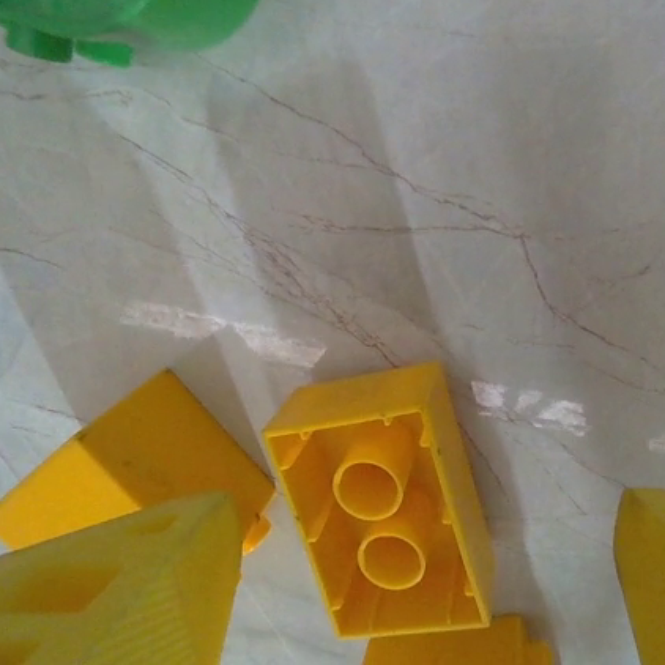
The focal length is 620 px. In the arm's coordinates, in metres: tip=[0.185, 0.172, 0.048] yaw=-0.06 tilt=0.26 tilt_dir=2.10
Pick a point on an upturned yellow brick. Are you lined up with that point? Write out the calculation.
Upturned yellow brick: pixel (375, 516)
Spot straight below the gripper: (440, 456)
Gap right in the picture ≈ -0.013 m
Gap up in the picture ≈ -0.013 m
Picture right, in the arm's axes = (cos(yaw), sin(yaw)) = (cos(-0.06), sin(-0.06)) = (0.998, -0.060)
Picture up, in the arm's axes = (-sin(yaw), cos(yaw)) = (0.060, 0.998)
Move = gap right · picture right + gap up · picture up = -0.013 · (0.998, -0.060) + (-0.013) · (0.060, 0.998) = (-0.014, -0.012) m
New position = tip + move = (0.185, 0.172) + (-0.014, -0.012) = (0.171, 0.160) m
Distance to move = √((-0.014)² + (-0.012)²) = 0.018 m
Lined up (within 0.02 m)? 0.018 < 0.02, so yes
